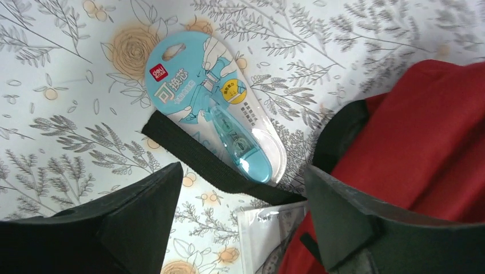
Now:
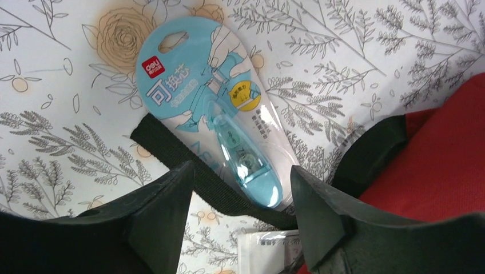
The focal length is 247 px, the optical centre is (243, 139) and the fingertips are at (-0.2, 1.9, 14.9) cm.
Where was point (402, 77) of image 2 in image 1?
[358, 69]
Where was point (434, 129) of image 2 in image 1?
[388, 109]
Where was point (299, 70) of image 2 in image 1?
[275, 68]
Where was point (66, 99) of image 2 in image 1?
[88, 103]
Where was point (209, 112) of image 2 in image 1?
[206, 105]
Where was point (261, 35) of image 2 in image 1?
[242, 43]
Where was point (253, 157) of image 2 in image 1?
[244, 140]
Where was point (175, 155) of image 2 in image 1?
[180, 144]
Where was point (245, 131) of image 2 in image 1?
[236, 119]
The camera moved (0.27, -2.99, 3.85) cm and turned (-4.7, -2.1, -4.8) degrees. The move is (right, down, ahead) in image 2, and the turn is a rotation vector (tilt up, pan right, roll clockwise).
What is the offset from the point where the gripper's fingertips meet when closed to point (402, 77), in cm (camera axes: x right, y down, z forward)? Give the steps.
In image 1: (358, 69)
Lens distortion: small
Corrected for the turn = (358, 69) rotated by (4.7, 2.1, 4.8) degrees = (379, 56)
Shift in x = 379 - 402 = -23 px
Pixels from centre = 379 - 243 = 136 px
Depth = (focal length * move right - pixels from centre * move ahead) / shift = (247 * 0.27 - 136 * 3.85) / (-23) = (66.69 - 523.6) / (-23) = -456.91 / (-23) = 19.9 cm
Right of the camera ≈ 13.0 cm
Down from the camera ≈ -5.1 cm
Offset = (right, down, depth) - fingertips = (13.0, -5.1, 19.9) - (-0.2, 1.9, 14.9) = (13.2, -7.0, 5.0) cm
Would closing now pinch that exact spot? no
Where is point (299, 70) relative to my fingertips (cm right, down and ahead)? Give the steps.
In image 1: (275, 68)
Lens distortion: small
Corrected for the turn = (275, 68) rotated by (4.7, 2.1, 4.8) degrees = (292, 48)
Shift in y = 48 - 70 = -22 px
Pixels from centre = 48 - 139 = -91 px
Depth = (focal length * move down - pixels from centre * move ahead) / shift = (247 * (-2.99) - (-91) * 3.85) / (-22) = (-738.53 - (-350.35)) / (-22) = -388.18 / (-22) = 17.6 cm
Right of the camera = (x - centre x) * depth / focal length = (299 - 243) * 17.6 / 247 = 4.0 cm
Down from the camera = (y - centre y) * depth / focal length = (70 - 139) * 17.6 / 247 = -4.9 cm
Offset = (right, down, depth) - fingertips = (4.0, -4.9, 17.6) - (-0.2, 1.9, 14.9) = (4.2, -6.8, 2.7) cm
Would closing now pinch that exact spot? no
